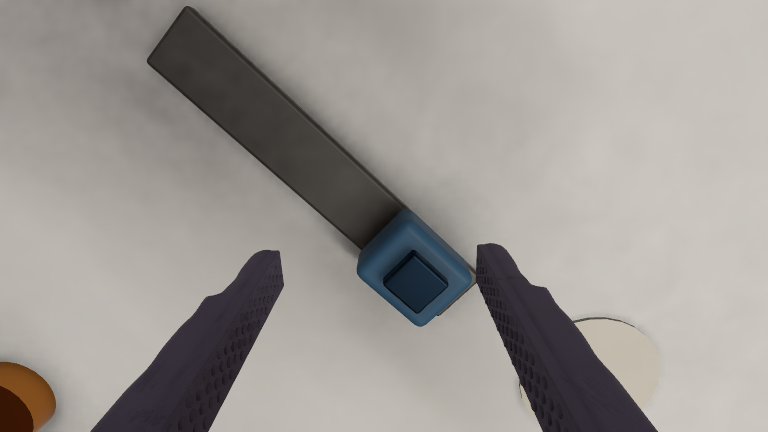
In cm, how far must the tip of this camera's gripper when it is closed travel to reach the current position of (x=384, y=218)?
10.7

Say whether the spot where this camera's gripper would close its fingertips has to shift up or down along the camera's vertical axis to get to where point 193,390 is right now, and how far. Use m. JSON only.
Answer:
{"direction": "down", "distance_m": 0.020}

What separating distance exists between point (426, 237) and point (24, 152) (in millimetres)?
279

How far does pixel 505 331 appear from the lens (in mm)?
122

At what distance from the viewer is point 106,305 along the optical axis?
30.5 centimetres

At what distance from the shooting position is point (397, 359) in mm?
317

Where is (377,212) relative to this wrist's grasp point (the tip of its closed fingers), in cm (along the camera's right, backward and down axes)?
(-0.2, -10.5, -2.3)

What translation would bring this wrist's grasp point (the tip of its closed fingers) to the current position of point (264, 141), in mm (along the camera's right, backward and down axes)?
(-75, -91, -69)

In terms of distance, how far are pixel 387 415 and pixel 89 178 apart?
28.9 cm

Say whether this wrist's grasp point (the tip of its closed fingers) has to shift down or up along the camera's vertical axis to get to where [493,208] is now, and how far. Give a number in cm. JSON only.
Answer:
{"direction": "up", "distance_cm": 2.6}

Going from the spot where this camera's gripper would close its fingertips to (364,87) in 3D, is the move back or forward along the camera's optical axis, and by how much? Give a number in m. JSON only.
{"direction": "forward", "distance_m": 0.091}

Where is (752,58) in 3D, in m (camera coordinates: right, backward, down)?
(0.232, -0.251, -0.099)

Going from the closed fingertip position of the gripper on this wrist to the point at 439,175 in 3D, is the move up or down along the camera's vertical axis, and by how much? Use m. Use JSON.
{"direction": "up", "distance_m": 0.049}

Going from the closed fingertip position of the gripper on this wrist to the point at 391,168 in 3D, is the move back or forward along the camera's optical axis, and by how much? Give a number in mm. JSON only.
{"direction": "forward", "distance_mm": 106}

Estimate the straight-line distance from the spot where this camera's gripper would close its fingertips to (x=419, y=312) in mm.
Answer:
86

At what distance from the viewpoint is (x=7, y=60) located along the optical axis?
255 mm

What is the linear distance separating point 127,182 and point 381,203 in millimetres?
178

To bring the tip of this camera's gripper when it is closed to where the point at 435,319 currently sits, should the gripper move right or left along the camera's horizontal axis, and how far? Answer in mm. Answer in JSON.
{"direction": "right", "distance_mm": 42}

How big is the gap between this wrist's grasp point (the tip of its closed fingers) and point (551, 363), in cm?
8.6

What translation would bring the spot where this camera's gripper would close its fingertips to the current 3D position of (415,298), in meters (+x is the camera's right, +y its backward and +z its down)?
(0.021, -0.071, 0.029)
